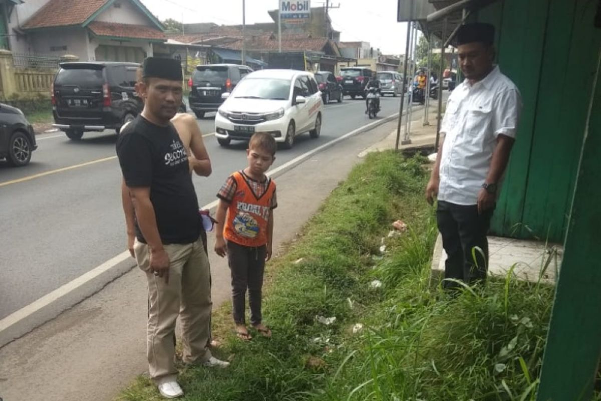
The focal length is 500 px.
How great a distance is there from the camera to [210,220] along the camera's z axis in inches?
119

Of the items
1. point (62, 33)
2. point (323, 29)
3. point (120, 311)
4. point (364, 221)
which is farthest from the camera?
point (323, 29)

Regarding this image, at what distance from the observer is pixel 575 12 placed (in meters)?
3.77

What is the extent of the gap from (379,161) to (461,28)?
18.4 ft

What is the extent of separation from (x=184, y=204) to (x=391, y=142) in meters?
9.53

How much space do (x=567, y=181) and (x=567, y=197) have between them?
0.13 meters

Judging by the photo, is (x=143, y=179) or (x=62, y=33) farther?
(x=62, y=33)

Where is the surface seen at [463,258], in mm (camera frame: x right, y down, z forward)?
(1042, 371, 3215)

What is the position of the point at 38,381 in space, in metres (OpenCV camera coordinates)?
(-1.60, 1.11, 3.07)

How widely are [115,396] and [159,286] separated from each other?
0.75 m

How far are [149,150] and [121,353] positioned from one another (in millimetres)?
1581

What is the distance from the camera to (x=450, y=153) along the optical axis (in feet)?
9.93

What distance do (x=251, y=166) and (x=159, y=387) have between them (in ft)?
4.65

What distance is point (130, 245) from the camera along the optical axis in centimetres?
296

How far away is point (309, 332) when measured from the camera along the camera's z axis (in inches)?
136

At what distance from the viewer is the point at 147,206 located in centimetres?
252

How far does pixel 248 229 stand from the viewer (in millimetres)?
3248

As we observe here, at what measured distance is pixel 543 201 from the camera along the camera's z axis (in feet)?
13.8

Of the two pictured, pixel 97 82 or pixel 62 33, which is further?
pixel 62 33

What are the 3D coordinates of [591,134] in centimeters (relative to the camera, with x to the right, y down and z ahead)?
(96, -22, 165)

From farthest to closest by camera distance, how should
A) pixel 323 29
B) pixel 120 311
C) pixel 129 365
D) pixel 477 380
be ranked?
pixel 323 29
pixel 120 311
pixel 129 365
pixel 477 380

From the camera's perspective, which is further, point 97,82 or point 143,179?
point 97,82

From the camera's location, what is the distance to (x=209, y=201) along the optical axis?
23.3 ft
